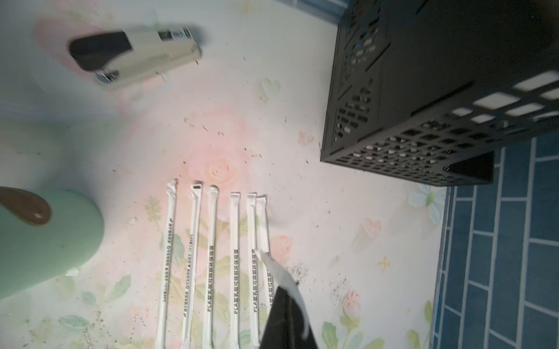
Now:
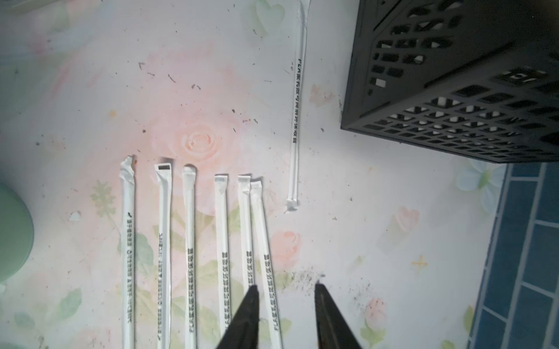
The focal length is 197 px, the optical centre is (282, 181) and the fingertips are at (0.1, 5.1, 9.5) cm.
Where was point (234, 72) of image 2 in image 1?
[246, 124]
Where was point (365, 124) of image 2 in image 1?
[335, 158]
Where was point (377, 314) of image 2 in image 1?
[353, 304]
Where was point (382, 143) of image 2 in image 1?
[350, 171]
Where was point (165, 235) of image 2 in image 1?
[194, 235]
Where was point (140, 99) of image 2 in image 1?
[183, 141]
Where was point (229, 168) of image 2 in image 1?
[241, 188]
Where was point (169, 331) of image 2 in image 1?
[192, 311]
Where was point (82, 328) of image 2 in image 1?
[128, 306]
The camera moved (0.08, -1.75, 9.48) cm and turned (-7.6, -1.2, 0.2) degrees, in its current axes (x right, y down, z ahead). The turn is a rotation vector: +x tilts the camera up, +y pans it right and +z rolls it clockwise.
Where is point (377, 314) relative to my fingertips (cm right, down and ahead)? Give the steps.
Match in image 1: (353, 304)
Lens distortion: small
With the camera's turn undone = (353, 304) rotated by (7.6, 1.2, -0.2) degrees = (353, 271)
Disparity in y = 271 - 314 = -43 px
Pixels from centre = 271 - 181 = 90 px
Depth = (focal length × move down - pixels from centre × move ahead) / disparity = (197 × (-1.75) - 90 × 9.48) / (-43) = (-344.75 - 853.2) / (-43) = -1197.95 / (-43) = 27.9 cm
Right of the camera ≈ 13.5 cm
Down from the camera ≈ 17.6 cm
From the fingertips = (right, down, depth) - fingertips = (13.5, 17.6, 27.9) - (0.1, 5.1, 9.5) = (13.4, 12.5, 18.4) cm
Is that point where the fingertips would close? no
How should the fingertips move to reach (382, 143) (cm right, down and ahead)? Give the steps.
Match in image 1: (350, 171)
Lens distortion: small
With the camera's turn undone = (350, 171) rotated by (7.6, 1.2, -0.2) degrees = (356, 144)
Disparity in x = 356 - 382 = -26 px
Pixels from centre = 356 - 282 = 74 px
Depth = (focal length × move right - pixels from centre × move ahead) / disparity = (197 × 0.08 - 74 × 9.48) / (-26) = (15.76 - 701.52) / (-26) = -685.76 / (-26) = 26.4 cm
Right of the camera ≈ 13.4 cm
Down from the camera ≈ -4.7 cm
From the fingertips = (right, down, depth) - fingertips = (13.4, -4.7, 26.4) - (0.1, 5.1, 9.5) = (13.3, -9.8, 16.9) cm
Is that point where the fingertips would close? no
